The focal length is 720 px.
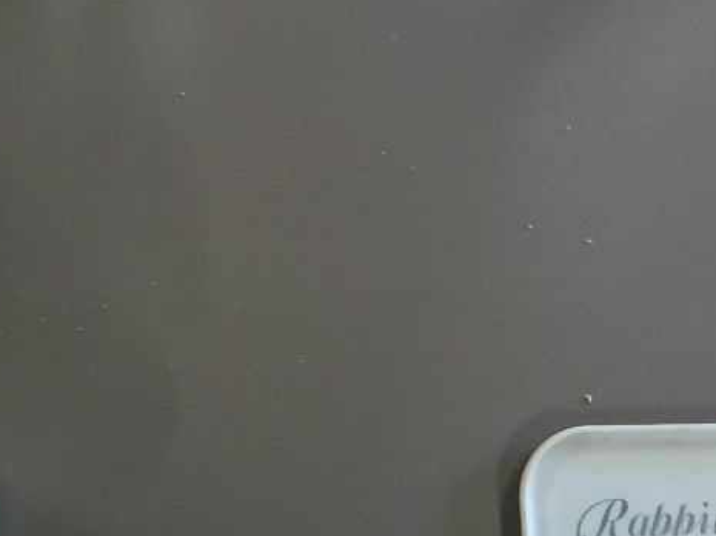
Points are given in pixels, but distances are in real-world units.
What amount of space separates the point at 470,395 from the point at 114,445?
174 millimetres

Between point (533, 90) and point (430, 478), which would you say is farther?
point (533, 90)

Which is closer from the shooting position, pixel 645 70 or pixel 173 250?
pixel 173 250

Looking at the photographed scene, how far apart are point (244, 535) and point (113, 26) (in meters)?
0.269

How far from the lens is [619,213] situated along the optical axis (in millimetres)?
378

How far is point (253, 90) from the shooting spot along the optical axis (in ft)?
1.237

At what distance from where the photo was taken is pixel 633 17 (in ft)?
1.309

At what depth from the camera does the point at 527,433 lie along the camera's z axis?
354mm

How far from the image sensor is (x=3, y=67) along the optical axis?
14.60 inches

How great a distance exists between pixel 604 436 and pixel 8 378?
29.1 cm

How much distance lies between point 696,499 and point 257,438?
0.216 meters

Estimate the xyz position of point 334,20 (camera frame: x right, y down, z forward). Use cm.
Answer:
(-1.3, -13.4, 38.7)

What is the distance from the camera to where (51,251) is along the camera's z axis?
355 mm

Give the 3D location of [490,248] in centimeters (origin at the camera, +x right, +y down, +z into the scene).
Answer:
(6.8, -1.0, 37.0)

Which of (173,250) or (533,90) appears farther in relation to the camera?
(533,90)

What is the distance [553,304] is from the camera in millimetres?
367

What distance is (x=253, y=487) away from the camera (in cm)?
34.1

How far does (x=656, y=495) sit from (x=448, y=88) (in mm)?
231

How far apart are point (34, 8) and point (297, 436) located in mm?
264

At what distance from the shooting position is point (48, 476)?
336 mm

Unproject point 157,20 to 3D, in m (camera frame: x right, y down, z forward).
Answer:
(-0.107, -0.132, 0.381)
